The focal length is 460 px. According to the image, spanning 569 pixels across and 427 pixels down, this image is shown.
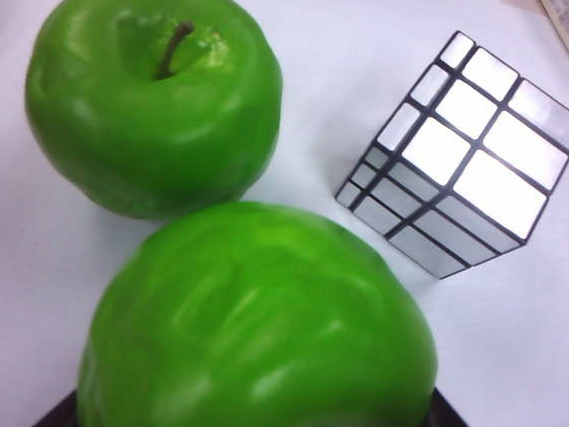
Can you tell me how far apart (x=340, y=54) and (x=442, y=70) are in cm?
7.6

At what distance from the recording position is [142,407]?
0.236ft

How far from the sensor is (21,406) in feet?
0.524

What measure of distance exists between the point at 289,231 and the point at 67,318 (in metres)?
0.118

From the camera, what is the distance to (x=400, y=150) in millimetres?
144

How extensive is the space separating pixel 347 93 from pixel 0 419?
18.7 centimetres

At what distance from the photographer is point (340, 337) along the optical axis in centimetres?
7.8

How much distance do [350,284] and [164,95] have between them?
7.7cm

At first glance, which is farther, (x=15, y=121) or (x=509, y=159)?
(x=15, y=121)

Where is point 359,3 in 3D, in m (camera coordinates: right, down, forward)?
(0.038, -0.106, 0.231)

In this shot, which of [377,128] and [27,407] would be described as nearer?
[27,407]

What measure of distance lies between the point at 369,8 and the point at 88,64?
0.156 metres

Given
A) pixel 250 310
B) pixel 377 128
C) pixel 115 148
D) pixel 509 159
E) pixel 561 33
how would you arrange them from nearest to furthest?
pixel 250 310
pixel 115 148
pixel 509 159
pixel 377 128
pixel 561 33

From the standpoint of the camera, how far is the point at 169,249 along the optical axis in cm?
8.7

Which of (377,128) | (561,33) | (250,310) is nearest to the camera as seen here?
(250,310)

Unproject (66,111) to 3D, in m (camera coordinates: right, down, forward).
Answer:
(-0.058, -0.027, 0.125)

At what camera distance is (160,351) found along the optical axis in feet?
0.243

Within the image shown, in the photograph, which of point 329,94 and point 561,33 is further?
point 561,33

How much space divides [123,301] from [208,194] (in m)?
0.061

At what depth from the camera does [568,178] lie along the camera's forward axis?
0.215 m

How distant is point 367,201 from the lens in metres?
0.178

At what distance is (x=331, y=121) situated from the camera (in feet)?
0.684

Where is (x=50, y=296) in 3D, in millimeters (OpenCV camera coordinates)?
(-85, 30, 171)
